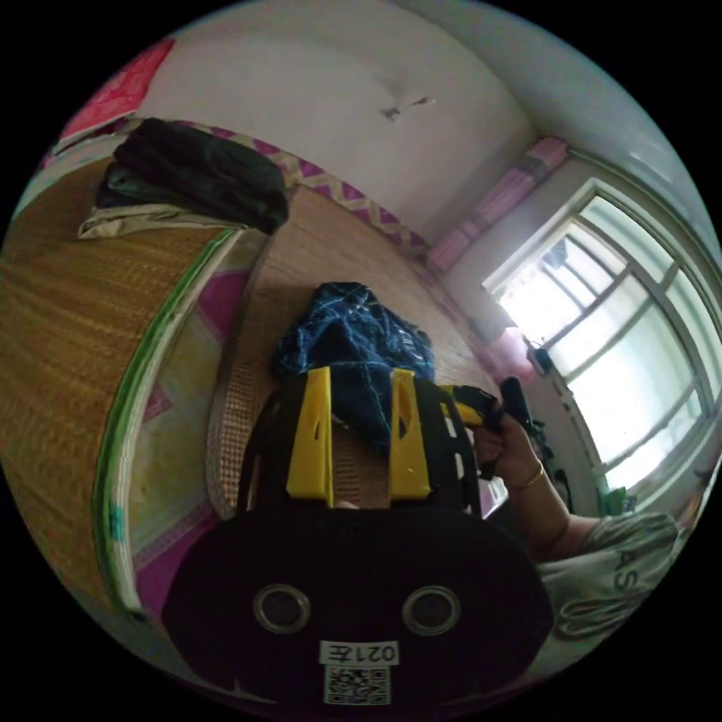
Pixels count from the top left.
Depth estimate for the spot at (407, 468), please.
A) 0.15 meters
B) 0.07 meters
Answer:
B
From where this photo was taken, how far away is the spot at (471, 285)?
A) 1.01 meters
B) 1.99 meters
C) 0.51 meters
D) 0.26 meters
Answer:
B
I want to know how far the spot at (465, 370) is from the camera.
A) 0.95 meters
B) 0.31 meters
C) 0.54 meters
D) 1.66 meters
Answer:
A
